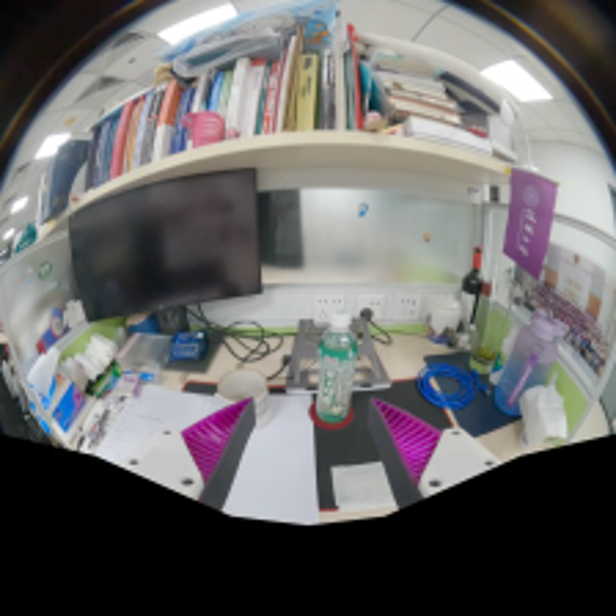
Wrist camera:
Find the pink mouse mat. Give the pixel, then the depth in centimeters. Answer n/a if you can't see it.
n/a
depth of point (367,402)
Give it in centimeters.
roughly 45.0 cm
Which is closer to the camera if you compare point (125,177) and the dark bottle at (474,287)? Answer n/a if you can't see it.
point (125,177)
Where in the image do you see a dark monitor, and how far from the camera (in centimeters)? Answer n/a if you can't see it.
(166,243), 48.9 cm
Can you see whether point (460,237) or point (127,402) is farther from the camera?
point (460,237)
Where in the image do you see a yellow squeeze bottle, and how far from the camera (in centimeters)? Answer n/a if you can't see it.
n/a
